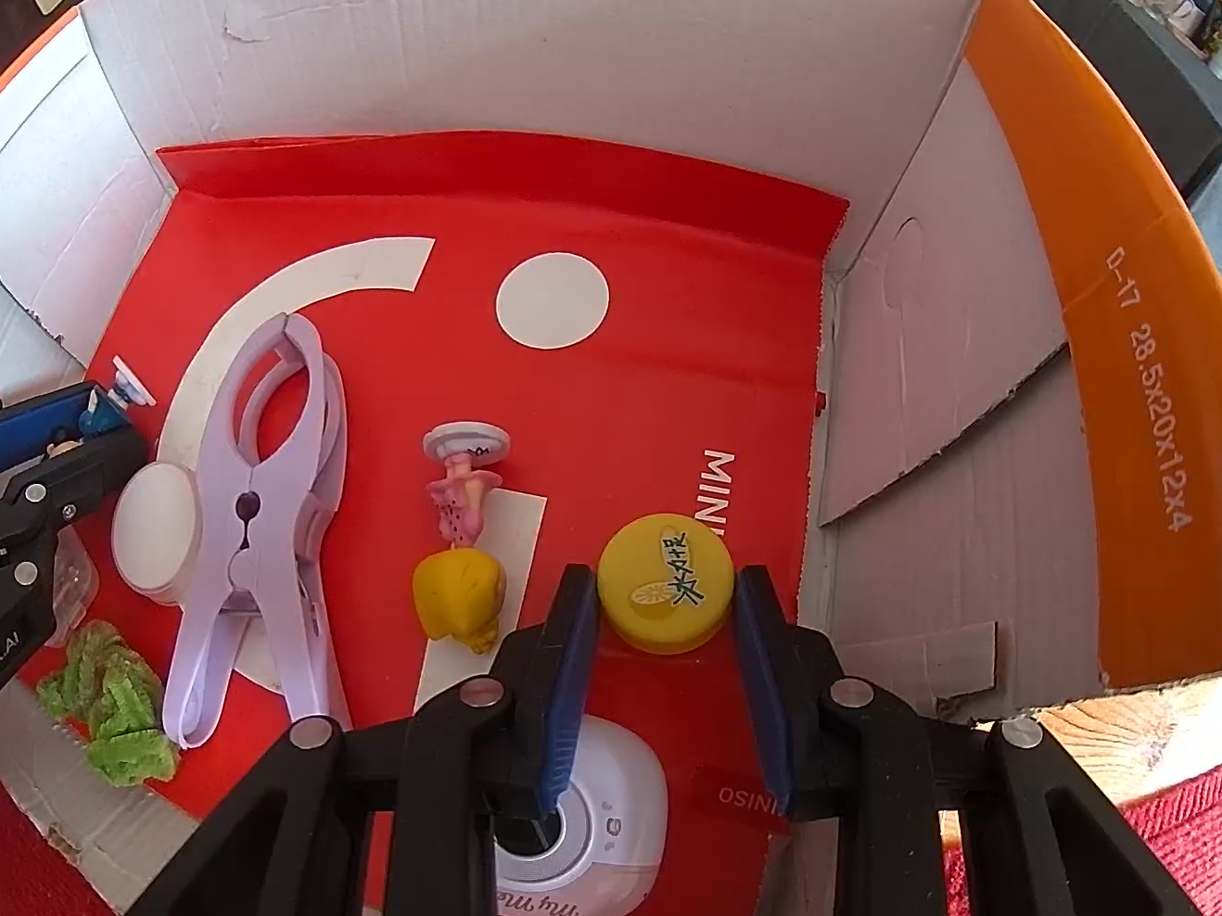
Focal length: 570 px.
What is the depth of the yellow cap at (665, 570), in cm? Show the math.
Real size ~ 3.0 cm
Edges: (665, 514), (665, 655)
Size in pixels = 655 - 514 = 141 px
Distance = focal length * real size / size in pixels = 570 * 3.0 / 141 = 12.1 cm
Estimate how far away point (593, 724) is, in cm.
9.8
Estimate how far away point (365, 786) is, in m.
0.059
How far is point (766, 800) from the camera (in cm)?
10.8
